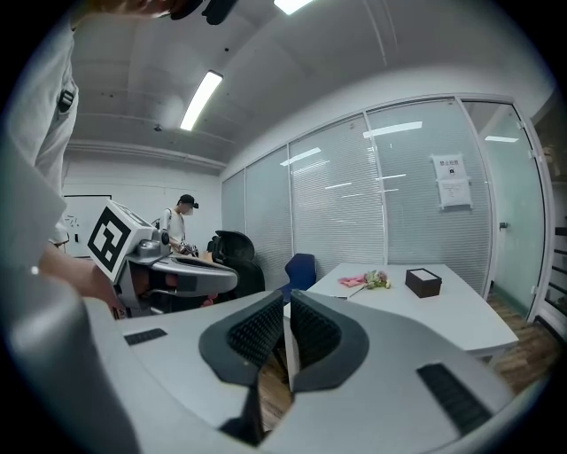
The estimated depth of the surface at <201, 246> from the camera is 2.768 meters.
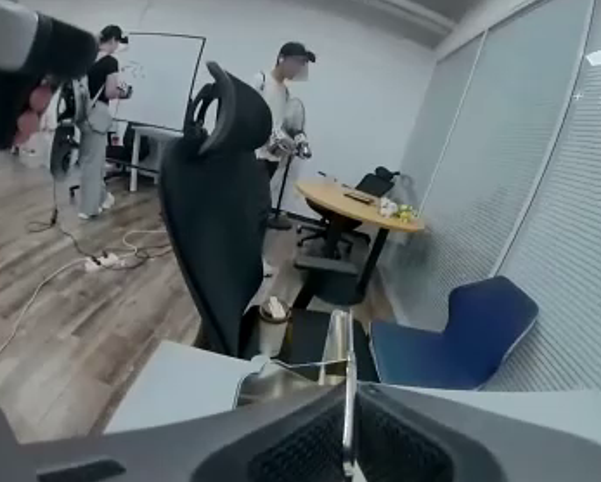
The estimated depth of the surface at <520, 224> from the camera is 0.839 meters.
